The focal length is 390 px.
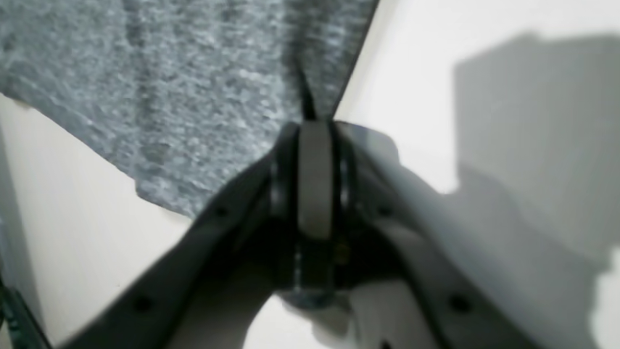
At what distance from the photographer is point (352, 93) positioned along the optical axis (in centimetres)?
11.4

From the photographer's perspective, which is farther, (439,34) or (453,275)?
(439,34)

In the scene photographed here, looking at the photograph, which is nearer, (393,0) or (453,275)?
(453,275)

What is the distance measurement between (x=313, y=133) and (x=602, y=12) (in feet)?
0.22

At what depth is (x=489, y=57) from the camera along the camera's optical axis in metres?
0.09

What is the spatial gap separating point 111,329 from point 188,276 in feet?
0.05

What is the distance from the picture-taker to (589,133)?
0.08 meters

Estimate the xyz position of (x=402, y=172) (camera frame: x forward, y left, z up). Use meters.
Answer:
(0.113, -0.027, 0.001)

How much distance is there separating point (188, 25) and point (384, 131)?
9.9 cm

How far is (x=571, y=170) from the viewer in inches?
3.44

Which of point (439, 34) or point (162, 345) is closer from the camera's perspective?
point (162, 345)

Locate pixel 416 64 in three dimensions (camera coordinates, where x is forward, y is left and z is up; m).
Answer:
(0.102, -0.028, 0.028)

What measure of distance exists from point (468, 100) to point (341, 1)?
46 millimetres

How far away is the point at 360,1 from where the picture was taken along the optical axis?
11.0cm

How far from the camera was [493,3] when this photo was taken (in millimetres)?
87

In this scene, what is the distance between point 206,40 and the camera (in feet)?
0.51

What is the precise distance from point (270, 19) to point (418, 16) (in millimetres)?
50

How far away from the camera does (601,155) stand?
3.27 inches

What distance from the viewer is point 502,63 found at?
90 millimetres

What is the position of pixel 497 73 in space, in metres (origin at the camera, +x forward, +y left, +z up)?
(0.091, -0.043, 0.023)

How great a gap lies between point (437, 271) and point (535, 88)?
0.05 meters
